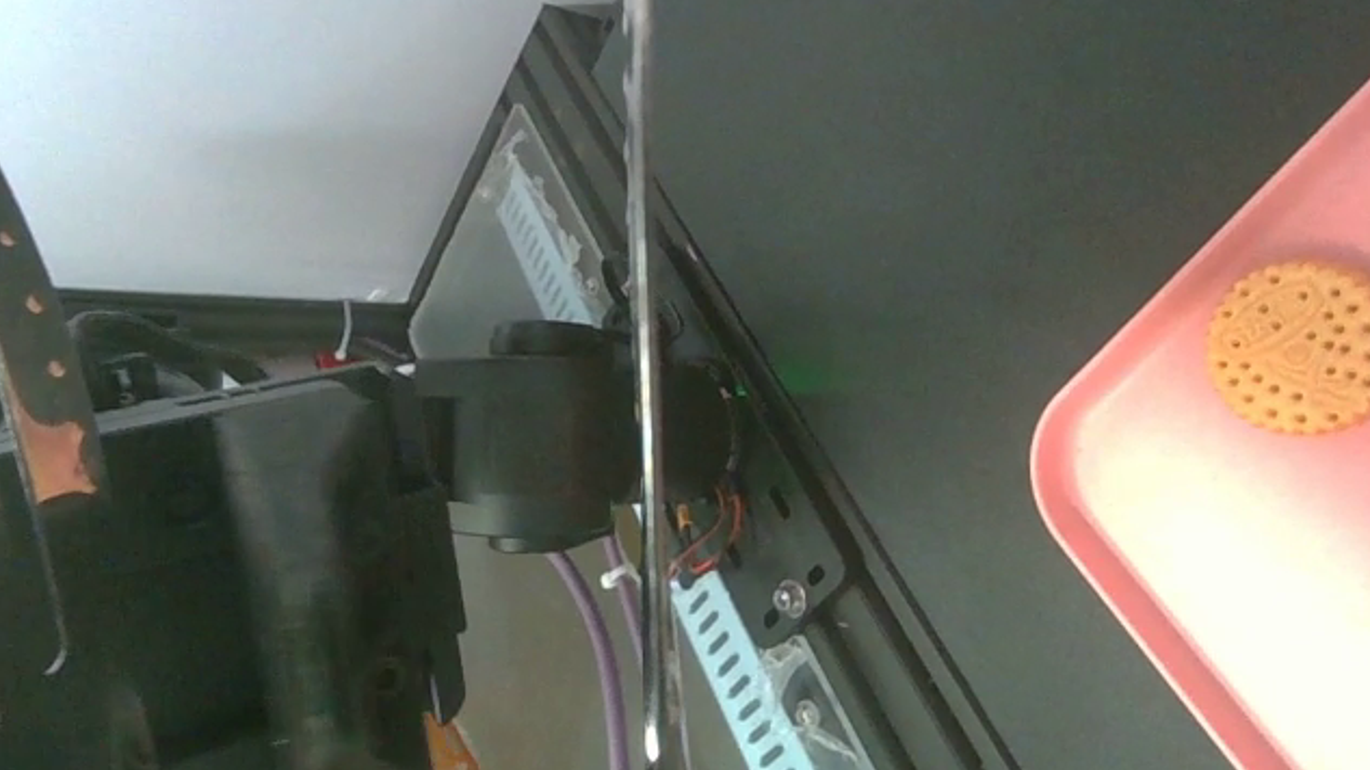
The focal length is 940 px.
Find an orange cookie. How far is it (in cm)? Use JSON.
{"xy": [1303, 336], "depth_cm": 24.9}
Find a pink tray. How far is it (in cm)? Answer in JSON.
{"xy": [1336, 574], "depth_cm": 25.0}
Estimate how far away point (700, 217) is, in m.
0.480
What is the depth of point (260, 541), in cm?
16.1
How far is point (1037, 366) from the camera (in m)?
0.325
